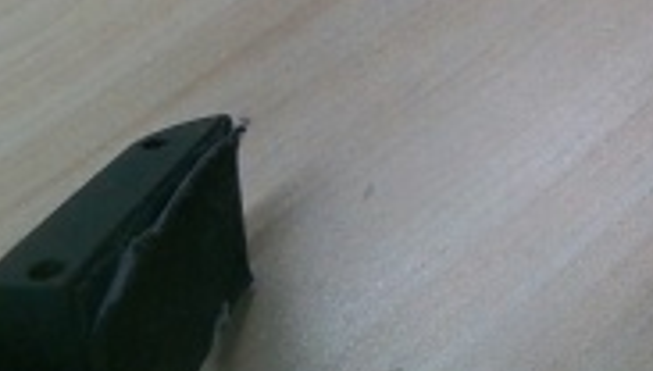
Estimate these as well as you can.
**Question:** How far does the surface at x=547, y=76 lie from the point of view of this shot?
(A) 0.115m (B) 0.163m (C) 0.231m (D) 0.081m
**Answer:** (A) 0.115m

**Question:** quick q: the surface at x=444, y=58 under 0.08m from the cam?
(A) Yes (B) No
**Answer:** (B) No

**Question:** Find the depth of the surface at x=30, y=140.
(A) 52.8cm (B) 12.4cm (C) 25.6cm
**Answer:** (B) 12.4cm

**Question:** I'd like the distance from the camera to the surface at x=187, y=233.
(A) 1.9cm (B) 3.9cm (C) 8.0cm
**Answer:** (C) 8.0cm

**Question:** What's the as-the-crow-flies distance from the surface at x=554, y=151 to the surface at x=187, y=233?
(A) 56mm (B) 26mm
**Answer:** (A) 56mm

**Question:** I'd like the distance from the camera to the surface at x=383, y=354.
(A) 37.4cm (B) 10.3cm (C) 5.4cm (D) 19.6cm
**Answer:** (B) 10.3cm

